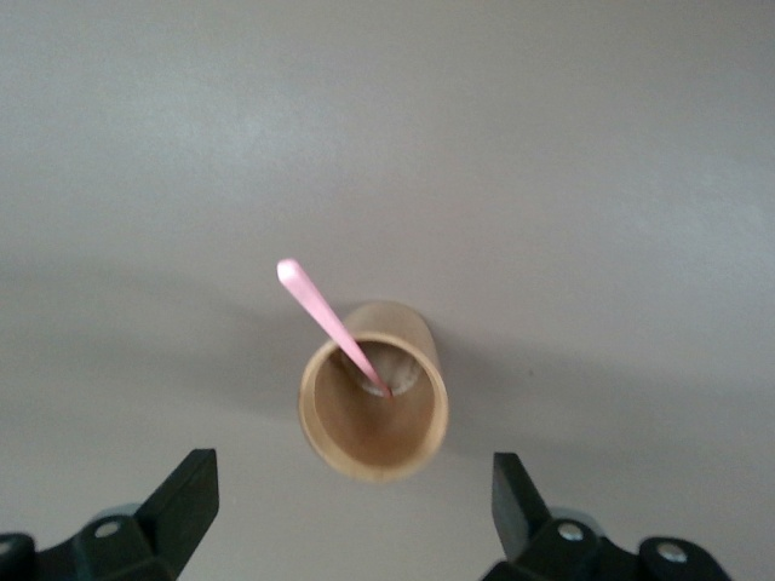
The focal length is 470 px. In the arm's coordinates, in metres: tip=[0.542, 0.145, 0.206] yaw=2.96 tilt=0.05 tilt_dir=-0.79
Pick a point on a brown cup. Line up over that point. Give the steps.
Brown cup: at (374, 400)
Going straight down, the gripper lands at: (384, 346)
Offset right in the image ~ -0.007 m
Offset up in the image ~ -0.039 m
Image right, in the arm's axes = (cos(yaw), sin(yaw)) = (cos(2.96), sin(2.96)) = (-0.984, 0.181)
Image up, in the arm's axes = (-sin(yaw), cos(yaw)) = (-0.181, -0.984)
Move = offset right * image right + offset up * image up = -0.007 * (-0.984, 0.181) + (-0.039) * (-0.181, -0.984) = (0.014, 0.037) m
Target = tip + move = (0.542, 0.145) + (0.014, 0.037) = (0.556, 0.182) m
Distance to move = sqrt(0.014**2 + 0.037**2) = 0.040 m
Lined up already (within 0.02 m)? 0.040 >= 0.02, so no
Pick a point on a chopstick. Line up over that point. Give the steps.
Chopstick: at (331, 326)
Going straight down, the gripper lands at: (384, 346)
Offset right in the image ~ -0.016 m
Offset up in the image ~ 0.041 m
Image right, in the arm's axes = (cos(yaw), sin(yaw)) = (cos(2.96), sin(2.96)) = (-0.984, 0.181)
Image up, in the arm's axes = (-sin(yaw), cos(yaw)) = (-0.181, -0.984)
Move = offset right * image right + offset up * image up = -0.016 * (-0.984, 0.181) + 0.041 * (-0.181, -0.984) = (0.008, -0.043) m
Target = tip + move = (0.542, 0.145) + (0.008, -0.043) = (0.550, 0.102) m
Distance to move = sqrt(0.008**2 + (-0.043)**2) = 0.044 m
Lined up already (within 0.02 m)? 0.044 >= 0.02, so no
